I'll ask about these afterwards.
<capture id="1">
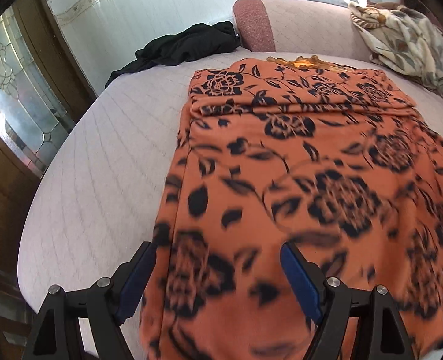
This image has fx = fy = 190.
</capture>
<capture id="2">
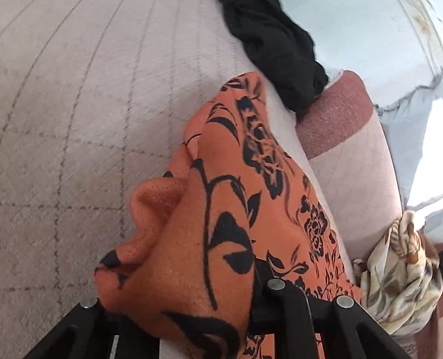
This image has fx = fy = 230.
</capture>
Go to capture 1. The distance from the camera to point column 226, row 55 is 45 centimeters.
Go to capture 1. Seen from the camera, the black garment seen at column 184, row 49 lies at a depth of 43 centimeters.
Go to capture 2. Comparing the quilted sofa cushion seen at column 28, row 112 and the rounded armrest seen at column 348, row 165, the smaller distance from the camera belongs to the quilted sofa cushion.
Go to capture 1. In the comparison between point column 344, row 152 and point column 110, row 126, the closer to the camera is point column 344, row 152.
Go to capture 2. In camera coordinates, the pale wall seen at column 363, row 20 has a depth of 48 centimeters.
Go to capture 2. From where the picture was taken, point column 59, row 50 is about 10 centimeters away.
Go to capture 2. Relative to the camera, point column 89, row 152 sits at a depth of 10 centimeters.
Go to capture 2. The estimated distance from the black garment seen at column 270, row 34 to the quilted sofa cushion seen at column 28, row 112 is 37 centimeters.
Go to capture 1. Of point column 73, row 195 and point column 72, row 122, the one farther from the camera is point column 72, row 122.
